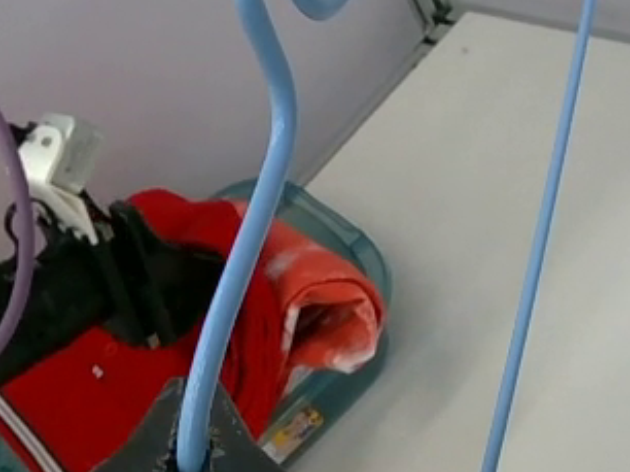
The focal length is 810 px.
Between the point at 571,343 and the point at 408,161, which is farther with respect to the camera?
the point at 408,161

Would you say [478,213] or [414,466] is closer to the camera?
[414,466]

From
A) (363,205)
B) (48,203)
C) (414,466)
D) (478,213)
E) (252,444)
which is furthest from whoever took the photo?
(363,205)

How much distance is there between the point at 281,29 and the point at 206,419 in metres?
0.744

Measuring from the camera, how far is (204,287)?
52.8cm

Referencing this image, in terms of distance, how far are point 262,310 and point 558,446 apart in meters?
0.215

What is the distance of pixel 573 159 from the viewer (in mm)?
689

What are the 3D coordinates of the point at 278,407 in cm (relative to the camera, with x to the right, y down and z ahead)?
(-2.6, 12.0, 56.1)

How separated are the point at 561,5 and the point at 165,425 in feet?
2.478

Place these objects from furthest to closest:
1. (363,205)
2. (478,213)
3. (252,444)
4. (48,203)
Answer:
(363,205) > (478,213) > (48,203) > (252,444)

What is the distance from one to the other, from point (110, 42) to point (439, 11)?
0.383m

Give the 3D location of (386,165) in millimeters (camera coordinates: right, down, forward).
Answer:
(65, -65, 785)

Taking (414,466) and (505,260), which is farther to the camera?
(505,260)

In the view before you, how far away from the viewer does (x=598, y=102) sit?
2.342 ft

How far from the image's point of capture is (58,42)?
0.683 m

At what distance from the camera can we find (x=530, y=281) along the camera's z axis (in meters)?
0.614

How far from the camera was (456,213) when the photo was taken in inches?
27.97

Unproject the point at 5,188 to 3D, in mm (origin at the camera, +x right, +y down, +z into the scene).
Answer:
(-276, -43, 695)

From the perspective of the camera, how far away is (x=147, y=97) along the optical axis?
75.5 centimetres

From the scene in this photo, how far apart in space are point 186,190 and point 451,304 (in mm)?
307

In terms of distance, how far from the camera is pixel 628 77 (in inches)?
28.20

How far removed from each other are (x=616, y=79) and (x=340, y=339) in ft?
1.180

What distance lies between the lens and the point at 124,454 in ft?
0.337
